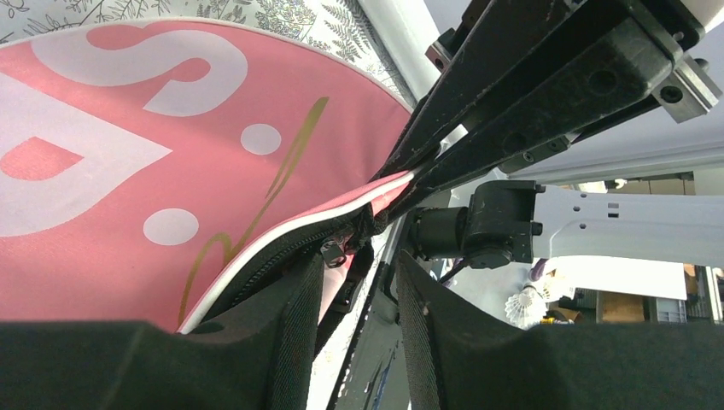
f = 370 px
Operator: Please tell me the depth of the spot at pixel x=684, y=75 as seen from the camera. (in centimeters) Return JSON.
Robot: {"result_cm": 11.0}
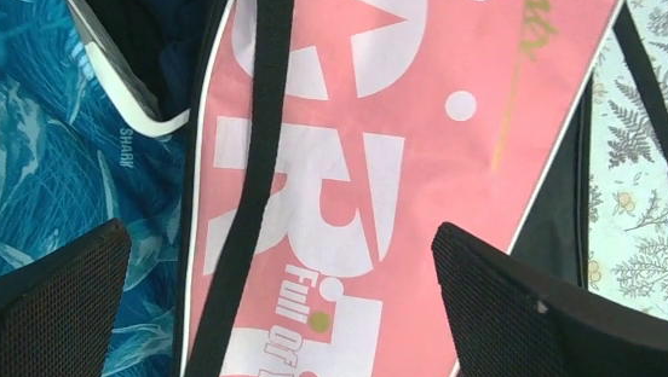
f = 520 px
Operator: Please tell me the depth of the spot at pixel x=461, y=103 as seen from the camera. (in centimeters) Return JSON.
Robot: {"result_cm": 27.6}
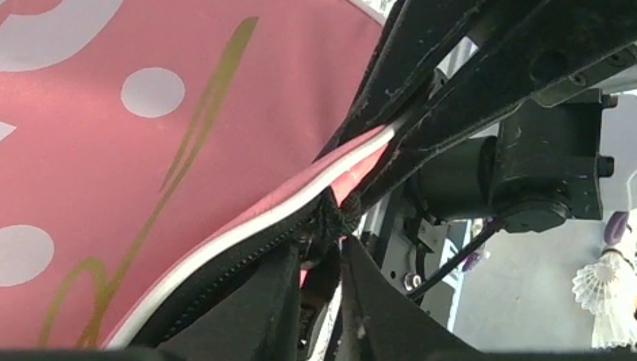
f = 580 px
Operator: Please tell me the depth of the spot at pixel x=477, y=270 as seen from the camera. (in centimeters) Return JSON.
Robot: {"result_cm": 53.6}
